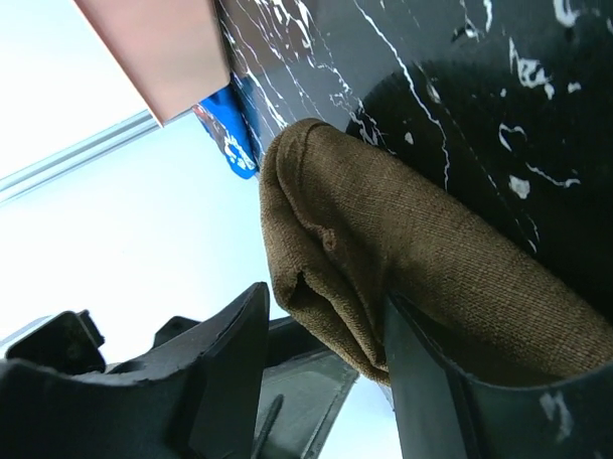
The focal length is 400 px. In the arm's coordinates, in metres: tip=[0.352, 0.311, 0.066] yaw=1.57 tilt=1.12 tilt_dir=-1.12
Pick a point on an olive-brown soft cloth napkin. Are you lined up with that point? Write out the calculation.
Olive-brown soft cloth napkin: pixel (356, 226)
Going straight down, the gripper lands at: (437, 233)
Error right in the image: about -0.015 m
Error up in the image: about 0.011 m
Image right, in the arm's axes = (cos(yaw), sin(yaw)) = (cos(1.57), sin(1.57)) = (0.001, 1.000)
Image up, in the arm's axes = (-sin(yaw), cos(yaw)) = (-1.000, 0.001)
Move = error right * image right + error up * image up = -0.015 * (0.001, 1.000) + 0.011 * (-1.000, 0.001) = (-0.011, -0.015) m
Goal = tip + move = (0.352, 0.311) + (-0.011, -0.015) = (0.341, 0.296) m
Distance to move = sqrt((-0.011)^2 + (-0.015)^2) = 0.019 m
Lined up (within 0.02 m)? 0.019 < 0.02, so yes
